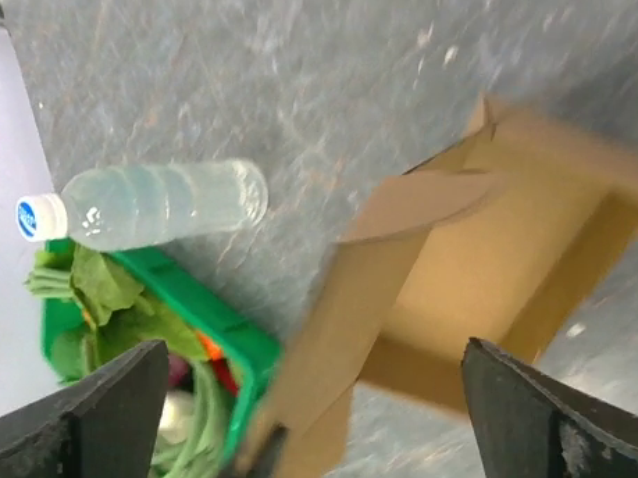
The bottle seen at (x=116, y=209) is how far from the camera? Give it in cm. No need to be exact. 38 centimetres.
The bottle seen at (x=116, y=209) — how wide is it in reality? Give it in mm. 58 millimetres.
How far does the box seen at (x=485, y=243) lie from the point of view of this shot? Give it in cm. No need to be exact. 35 centimetres.
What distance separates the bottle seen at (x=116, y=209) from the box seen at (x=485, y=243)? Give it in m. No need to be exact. 0.25 metres.
